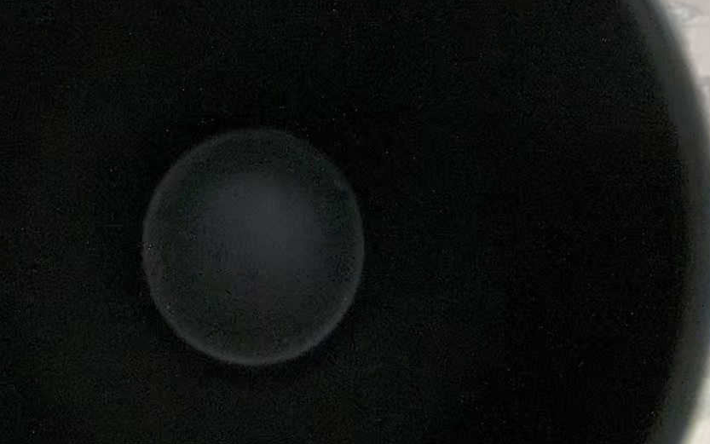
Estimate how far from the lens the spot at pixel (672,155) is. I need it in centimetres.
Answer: 6.2
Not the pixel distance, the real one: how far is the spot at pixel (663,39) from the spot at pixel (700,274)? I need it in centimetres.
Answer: 2.1
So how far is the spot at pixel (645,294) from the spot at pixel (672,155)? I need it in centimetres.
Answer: 1.4
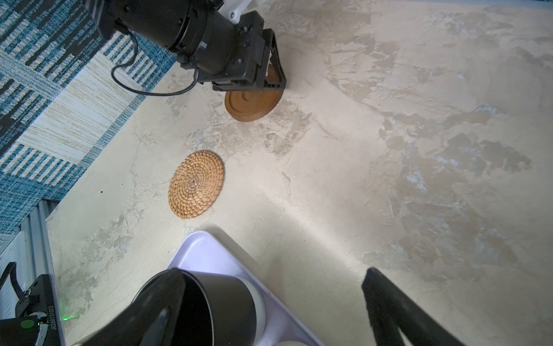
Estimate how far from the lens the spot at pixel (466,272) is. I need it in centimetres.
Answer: 16.5
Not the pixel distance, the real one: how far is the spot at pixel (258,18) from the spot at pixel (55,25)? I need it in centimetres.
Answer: 46.8
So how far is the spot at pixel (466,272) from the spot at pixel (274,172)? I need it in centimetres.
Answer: 20.9
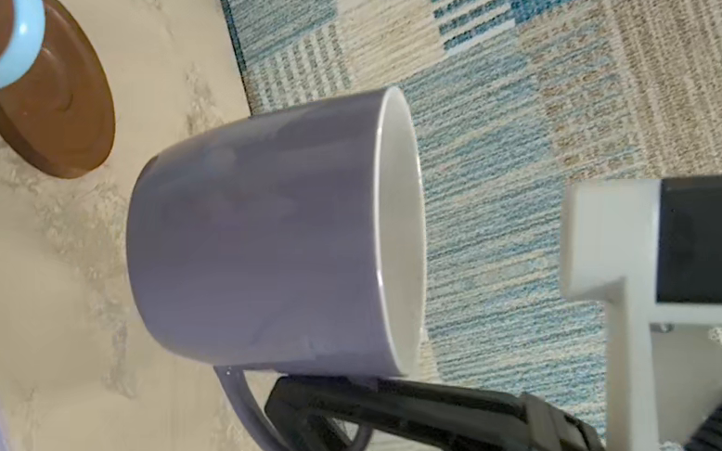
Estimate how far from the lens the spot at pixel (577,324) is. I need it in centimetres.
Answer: 63.3
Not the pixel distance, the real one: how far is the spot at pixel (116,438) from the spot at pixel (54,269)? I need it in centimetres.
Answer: 9.4
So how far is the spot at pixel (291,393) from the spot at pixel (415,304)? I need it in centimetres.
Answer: 6.2
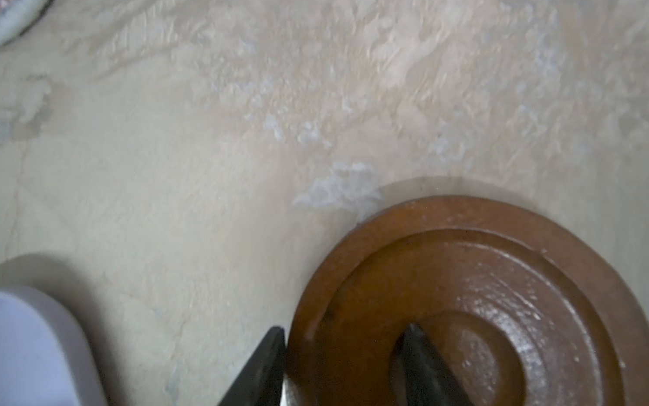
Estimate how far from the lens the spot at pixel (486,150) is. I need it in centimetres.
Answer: 9.4
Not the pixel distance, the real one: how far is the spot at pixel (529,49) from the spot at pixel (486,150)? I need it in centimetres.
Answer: 3.4
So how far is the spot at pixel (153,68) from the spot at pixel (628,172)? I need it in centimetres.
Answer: 17.3
